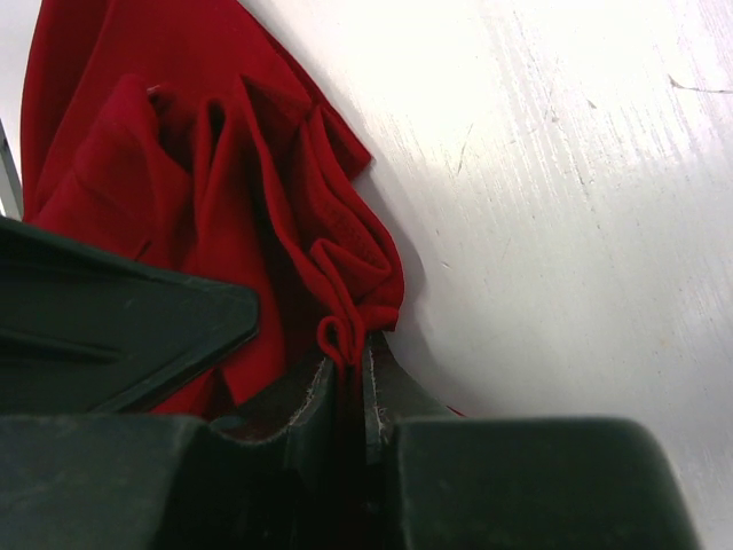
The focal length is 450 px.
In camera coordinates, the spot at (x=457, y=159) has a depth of 5 inches.
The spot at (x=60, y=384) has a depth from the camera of 3 inches.
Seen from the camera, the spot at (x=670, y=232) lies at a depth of 4 inches.
